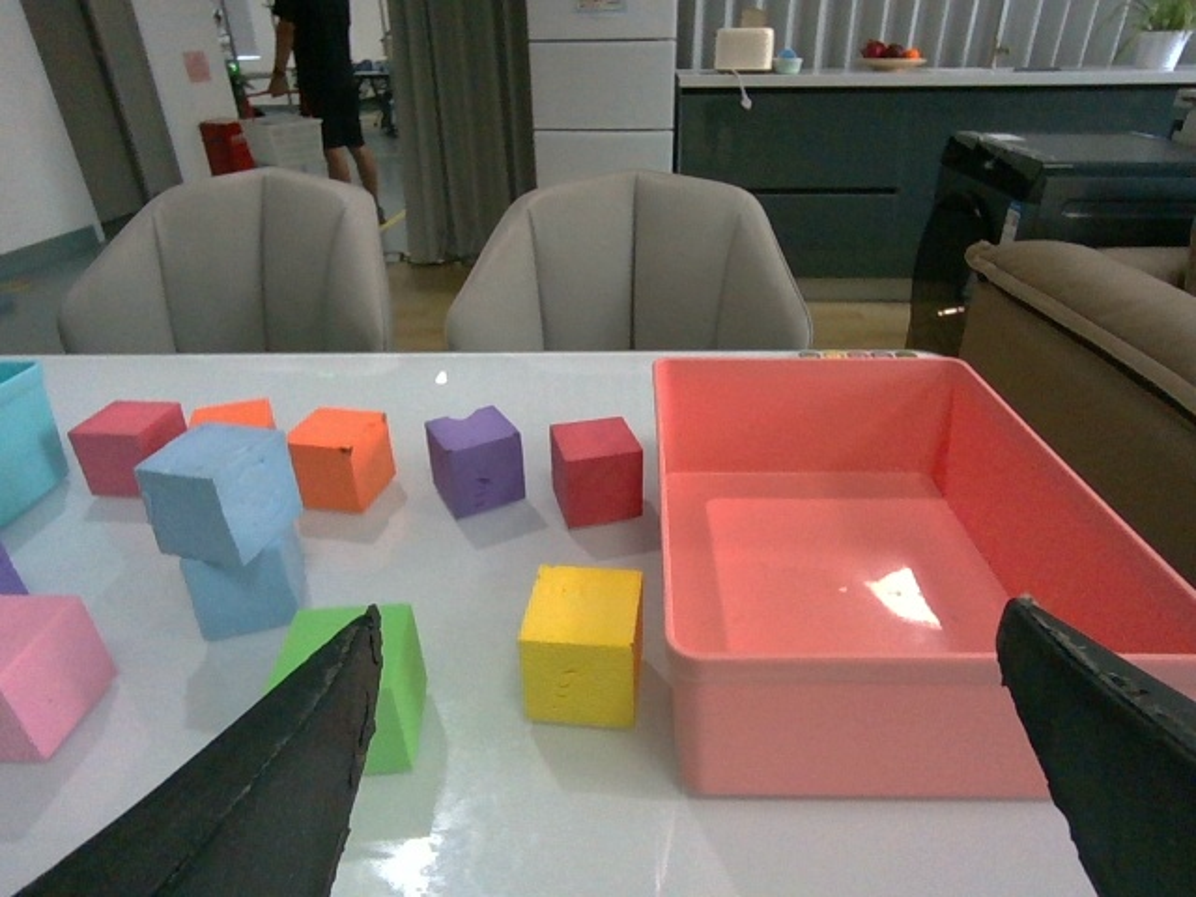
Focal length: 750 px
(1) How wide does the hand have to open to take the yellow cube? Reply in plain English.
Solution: That'd be about 6.2 centimetres.
